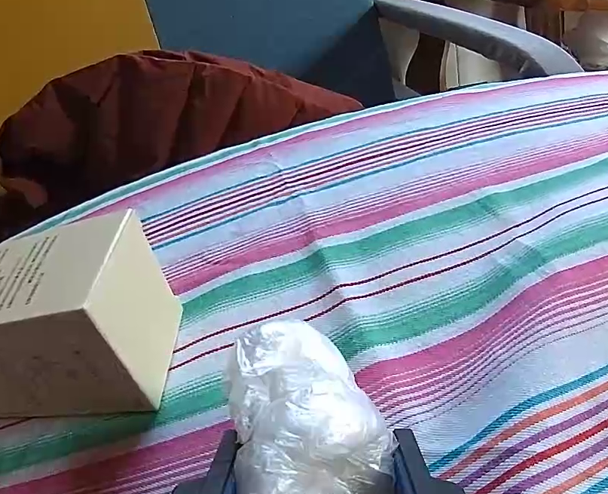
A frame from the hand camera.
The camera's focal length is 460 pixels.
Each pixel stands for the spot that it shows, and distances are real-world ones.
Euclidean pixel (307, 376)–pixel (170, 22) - 29.3 in
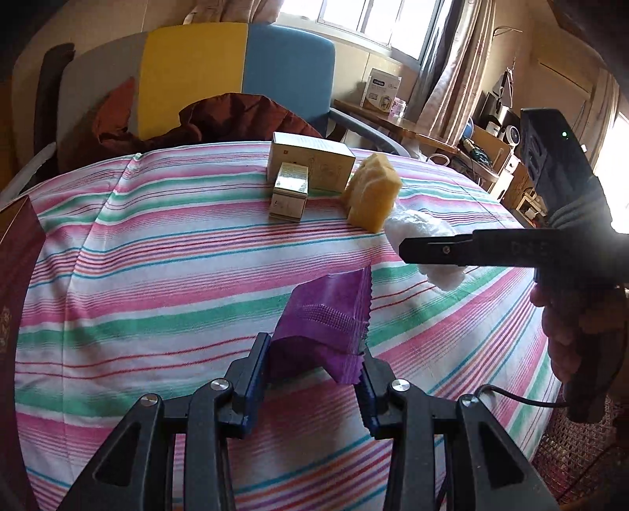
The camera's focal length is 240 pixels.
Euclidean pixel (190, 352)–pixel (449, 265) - 6.7 in
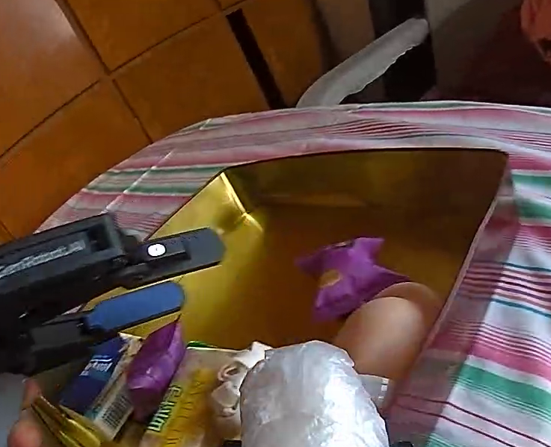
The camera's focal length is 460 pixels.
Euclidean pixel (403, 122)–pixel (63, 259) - 15.7 in
